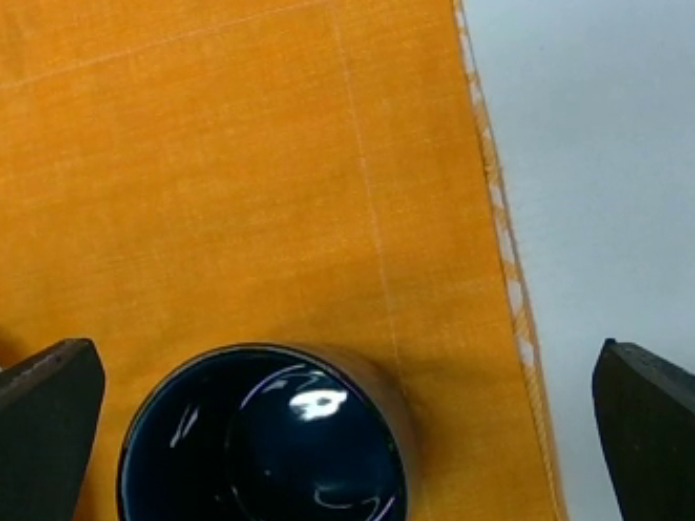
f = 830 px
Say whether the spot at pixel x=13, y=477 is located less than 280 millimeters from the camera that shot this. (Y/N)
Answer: Y
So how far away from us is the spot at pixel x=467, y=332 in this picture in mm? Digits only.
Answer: 314
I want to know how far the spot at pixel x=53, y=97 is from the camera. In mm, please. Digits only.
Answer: 353
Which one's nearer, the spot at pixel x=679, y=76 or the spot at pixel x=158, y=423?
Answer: spot at pixel x=158, y=423
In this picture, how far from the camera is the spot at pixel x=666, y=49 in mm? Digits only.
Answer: 311
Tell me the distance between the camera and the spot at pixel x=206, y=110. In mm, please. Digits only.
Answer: 340
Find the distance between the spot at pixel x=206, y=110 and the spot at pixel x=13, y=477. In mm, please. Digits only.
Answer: 246
